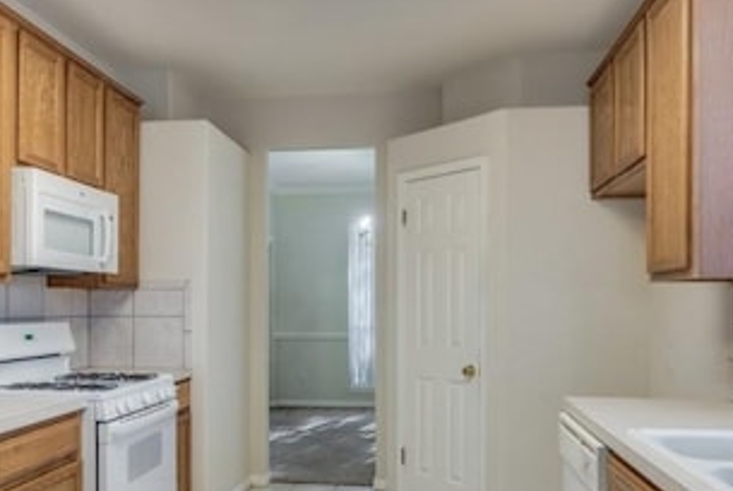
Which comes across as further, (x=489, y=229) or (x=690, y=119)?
(x=489, y=229)

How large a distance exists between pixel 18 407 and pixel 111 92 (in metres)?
1.77

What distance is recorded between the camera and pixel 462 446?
3651 millimetres

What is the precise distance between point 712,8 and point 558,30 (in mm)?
1479

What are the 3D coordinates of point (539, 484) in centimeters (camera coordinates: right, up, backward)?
(88, -122, -341)

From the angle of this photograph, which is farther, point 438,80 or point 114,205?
point 438,80

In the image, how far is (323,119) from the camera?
4583mm

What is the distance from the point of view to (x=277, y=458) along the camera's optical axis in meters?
5.24

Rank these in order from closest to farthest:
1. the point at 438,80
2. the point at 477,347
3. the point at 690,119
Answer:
the point at 690,119
the point at 477,347
the point at 438,80

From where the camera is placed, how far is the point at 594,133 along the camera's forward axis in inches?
133

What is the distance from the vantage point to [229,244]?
4.09 meters

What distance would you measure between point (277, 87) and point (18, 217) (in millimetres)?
2178

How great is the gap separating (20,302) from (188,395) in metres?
0.96

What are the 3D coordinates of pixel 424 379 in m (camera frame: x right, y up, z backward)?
(0.33, -0.77, -3.89)

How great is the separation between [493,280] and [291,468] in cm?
234

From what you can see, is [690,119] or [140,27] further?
[140,27]

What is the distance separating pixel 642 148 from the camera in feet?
8.49

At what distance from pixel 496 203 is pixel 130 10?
1996 millimetres

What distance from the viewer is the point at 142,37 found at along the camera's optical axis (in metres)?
3.62

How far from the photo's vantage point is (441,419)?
379 centimetres

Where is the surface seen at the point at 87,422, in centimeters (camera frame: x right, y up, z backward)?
(-108, -69, -257)

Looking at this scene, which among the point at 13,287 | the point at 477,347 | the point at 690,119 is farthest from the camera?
the point at 477,347

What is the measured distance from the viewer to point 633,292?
3.46m
